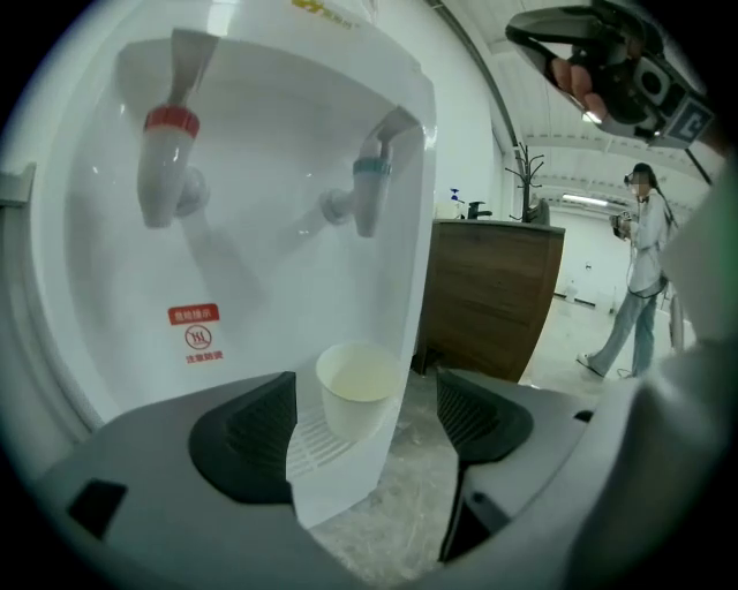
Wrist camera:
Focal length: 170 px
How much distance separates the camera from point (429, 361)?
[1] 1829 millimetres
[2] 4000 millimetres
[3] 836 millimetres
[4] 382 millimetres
[3]
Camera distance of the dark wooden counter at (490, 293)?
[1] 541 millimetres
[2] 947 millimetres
[1]
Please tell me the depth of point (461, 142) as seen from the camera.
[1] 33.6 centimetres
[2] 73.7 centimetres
[2]
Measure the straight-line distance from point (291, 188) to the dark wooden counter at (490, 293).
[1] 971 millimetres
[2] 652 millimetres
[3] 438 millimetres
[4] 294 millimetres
[2]
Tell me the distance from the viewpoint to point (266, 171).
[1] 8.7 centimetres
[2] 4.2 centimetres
[1]
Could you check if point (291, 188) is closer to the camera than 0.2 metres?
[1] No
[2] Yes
[2]
